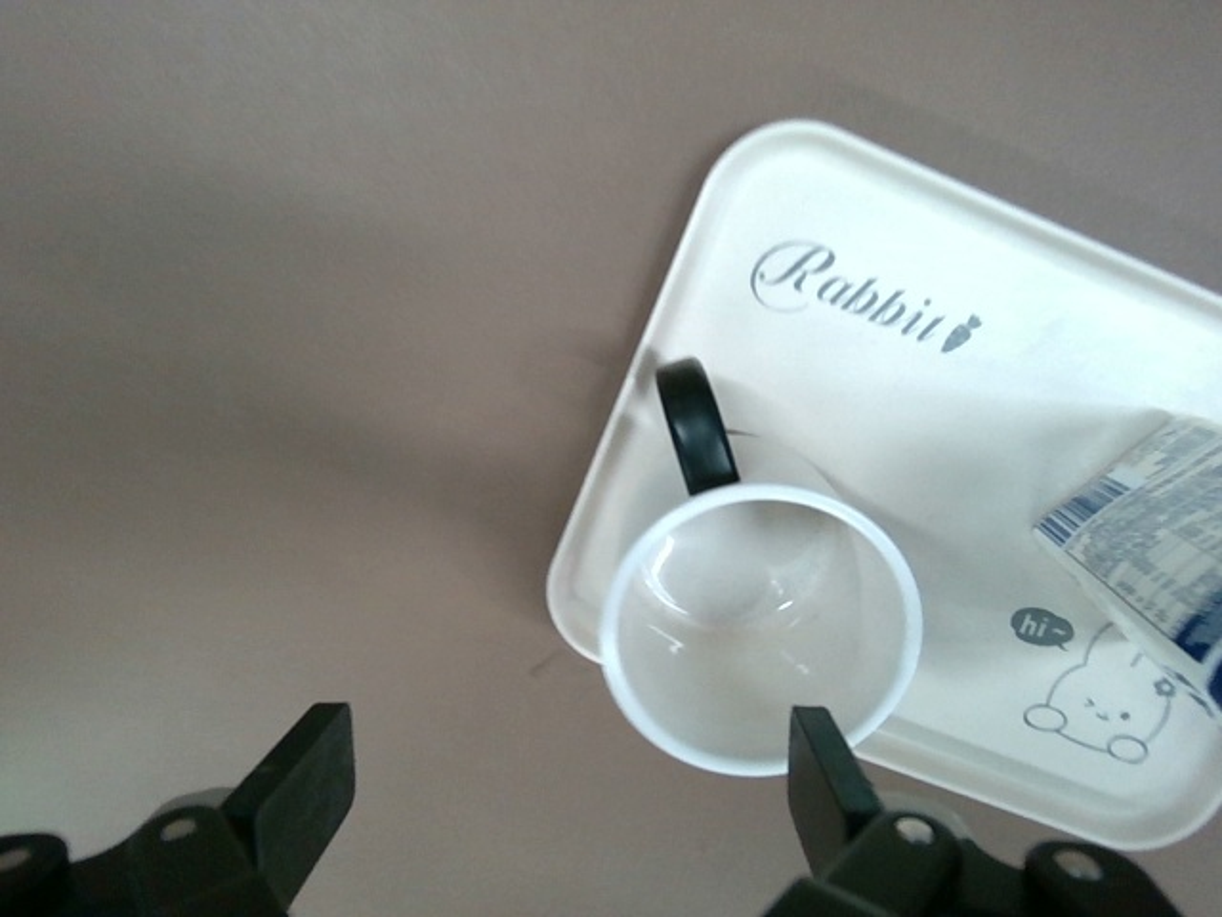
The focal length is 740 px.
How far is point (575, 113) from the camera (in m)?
0.264
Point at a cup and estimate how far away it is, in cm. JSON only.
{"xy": [760, 600], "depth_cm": 30.8}
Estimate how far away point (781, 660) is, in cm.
28.8
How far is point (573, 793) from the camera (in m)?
0.340
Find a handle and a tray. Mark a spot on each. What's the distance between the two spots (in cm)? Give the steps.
Handle: at (690, 405), depth ≈ 21.9 cm
Tray: at (957, 352), depth ≈ 28.0 cm
Difference in the image plane ≈ 11.1 cm
Depth difference = 28.0 − 21.9 = 6.1 cm
Total distance = √(difference in the image plane² + depth difference²) = √(11.1² + 6.1²) = 12.7 cm
